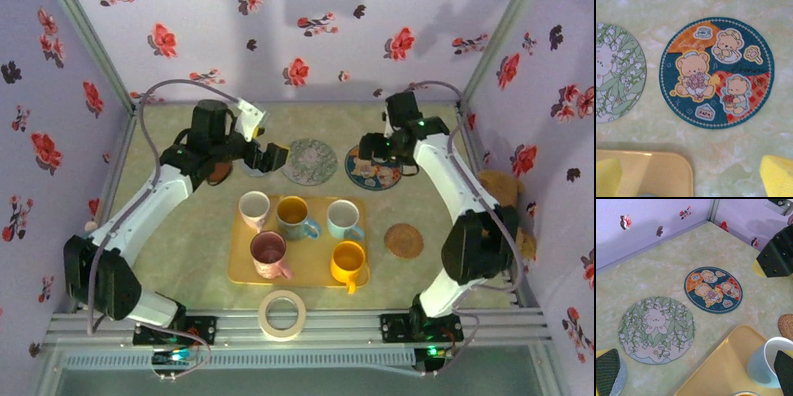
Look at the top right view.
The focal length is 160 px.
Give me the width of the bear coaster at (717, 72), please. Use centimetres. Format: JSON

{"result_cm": 18.3}

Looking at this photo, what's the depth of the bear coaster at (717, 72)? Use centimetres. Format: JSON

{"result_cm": 26.2}

